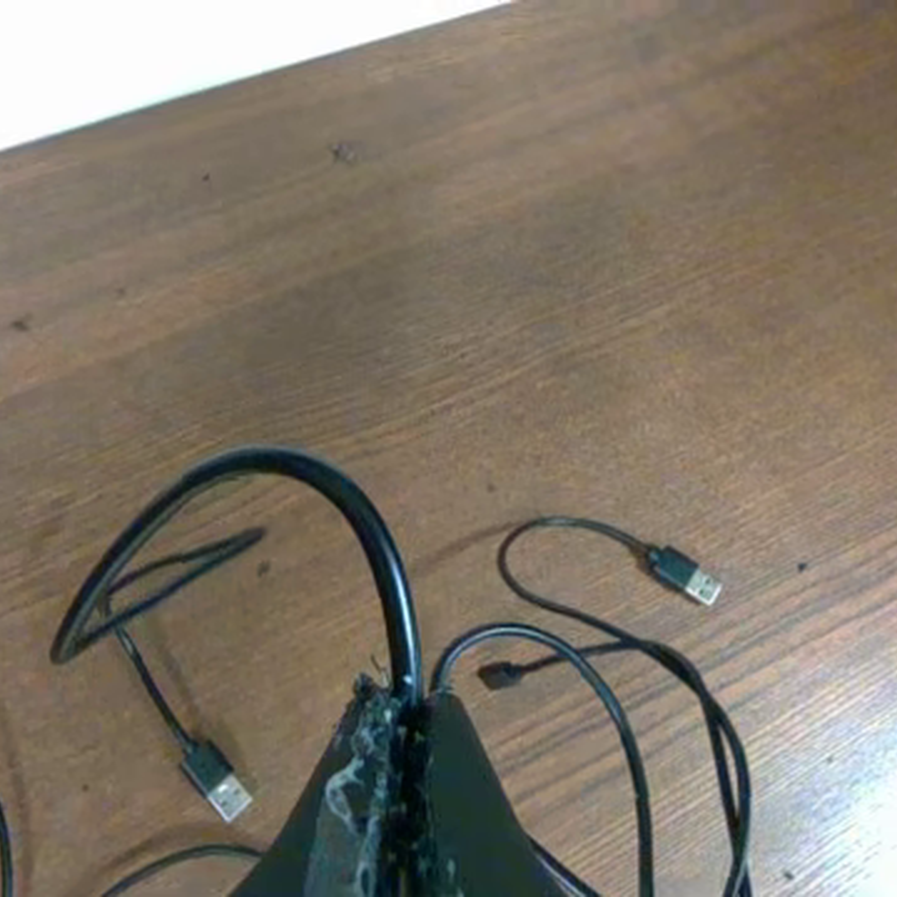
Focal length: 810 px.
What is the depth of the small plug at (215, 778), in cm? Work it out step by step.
Physical size: about 3.1 cm
Edge pixels: (192, 747), (241, 813)
Size in pixels = sqrt((241 - 192)^2 + (813 - 747)^2) = 82 px
Depth = focal length * physical size / size in pixels = 810 * 3.1 / 82 = 30.6 cm
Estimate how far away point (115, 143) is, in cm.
44.2
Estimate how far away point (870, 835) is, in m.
0.327
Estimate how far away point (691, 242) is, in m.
0.451
